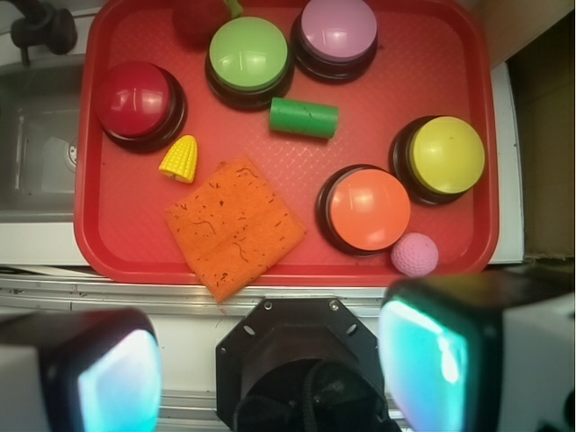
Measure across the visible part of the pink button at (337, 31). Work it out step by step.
Real span ≈ 6.9 cm
Endpoints: (301, 31), (376, 31)
Span in the image = 376 - 301 = 75 px
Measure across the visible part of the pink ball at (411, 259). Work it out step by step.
Real span ≈ 4.0 cm
Endpoints: (400, 271), (431, 240)
Span in the image = √((431 - 400)² + (271 - 240)²) = 44 px
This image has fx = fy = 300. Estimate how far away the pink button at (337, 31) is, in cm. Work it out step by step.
Depth = focal length · real span / span in the image = 300 · 6.9 / 75 = 27.6 cm
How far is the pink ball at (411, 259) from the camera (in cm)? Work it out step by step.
Depth = focal length · real span / span in the image = 300 · 4.0 / 44 = 27.3 cm
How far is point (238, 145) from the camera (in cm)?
28.7
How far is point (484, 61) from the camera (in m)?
0.288
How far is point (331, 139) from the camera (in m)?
0.289
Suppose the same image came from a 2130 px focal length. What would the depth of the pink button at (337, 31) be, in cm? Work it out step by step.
Depth = focal length · real span / span in the image = 2130 · 6.9 / 75 = 196.0 cm
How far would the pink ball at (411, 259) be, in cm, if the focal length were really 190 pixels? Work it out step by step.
Depth = focal length · real span / span in the image = 190 · 4.0 / 44 = 17.3 cm
